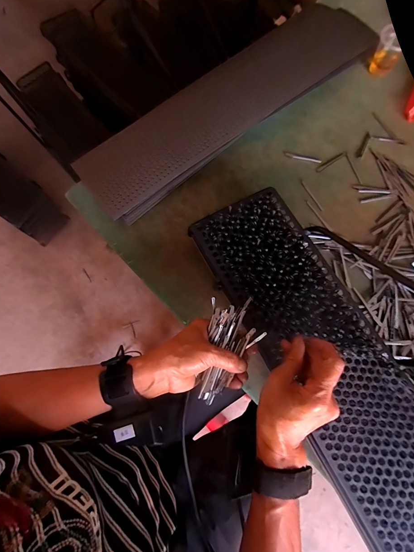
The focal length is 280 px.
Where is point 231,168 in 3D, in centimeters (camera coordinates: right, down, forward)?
(4.5, -20.0, 51.5)

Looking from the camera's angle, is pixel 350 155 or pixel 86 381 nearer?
pixel 86 381

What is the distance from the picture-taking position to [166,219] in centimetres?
49.1

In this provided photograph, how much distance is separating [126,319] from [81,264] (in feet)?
0.937

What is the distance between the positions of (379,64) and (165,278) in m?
0.626

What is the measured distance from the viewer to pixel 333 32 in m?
0.582

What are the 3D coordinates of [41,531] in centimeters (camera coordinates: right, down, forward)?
(-12.4, 19.2, 20.6)

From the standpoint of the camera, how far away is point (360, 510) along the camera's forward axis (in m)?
0.309

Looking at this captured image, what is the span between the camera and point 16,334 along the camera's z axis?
40.28 inches

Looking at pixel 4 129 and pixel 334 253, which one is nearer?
pixel 334 253

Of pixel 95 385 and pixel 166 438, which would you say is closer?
pixel 95 385

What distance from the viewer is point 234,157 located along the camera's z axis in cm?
51.9

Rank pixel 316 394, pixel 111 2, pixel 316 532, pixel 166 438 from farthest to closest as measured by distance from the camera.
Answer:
pixel 111 2 > pixel 316 532 > pixel 166 438 > pixel 316 394

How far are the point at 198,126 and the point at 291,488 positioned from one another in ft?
1.769

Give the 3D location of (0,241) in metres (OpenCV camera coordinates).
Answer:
(-0.837, -0.140, 1.103)

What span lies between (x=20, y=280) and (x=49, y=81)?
2.602ft

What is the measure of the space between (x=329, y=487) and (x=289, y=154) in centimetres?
95.8

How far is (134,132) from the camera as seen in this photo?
49.6 centimetres

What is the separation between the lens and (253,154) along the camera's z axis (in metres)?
0.520

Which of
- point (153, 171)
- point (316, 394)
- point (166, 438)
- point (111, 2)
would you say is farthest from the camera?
point (111, 2)

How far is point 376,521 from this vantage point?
304 millimetres

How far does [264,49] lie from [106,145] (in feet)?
1.222

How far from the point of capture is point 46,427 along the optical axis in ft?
0.963
